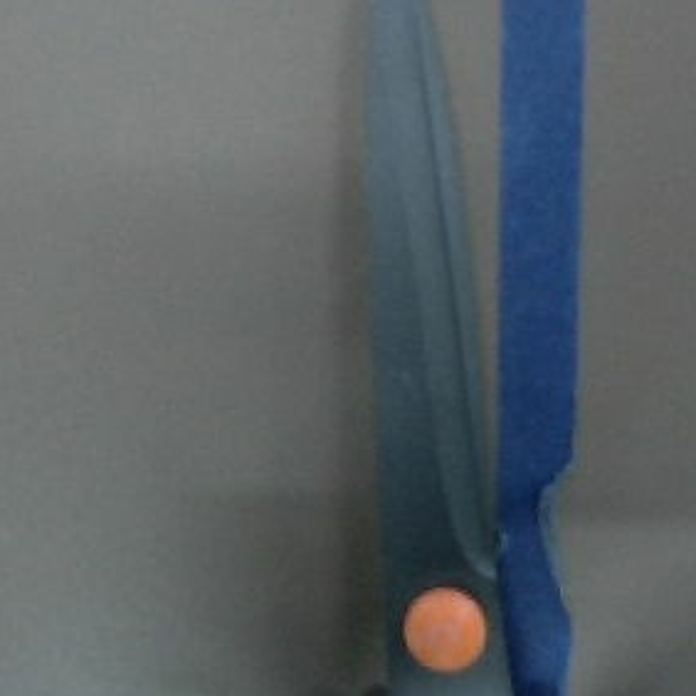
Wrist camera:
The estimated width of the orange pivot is 10 millimetres.
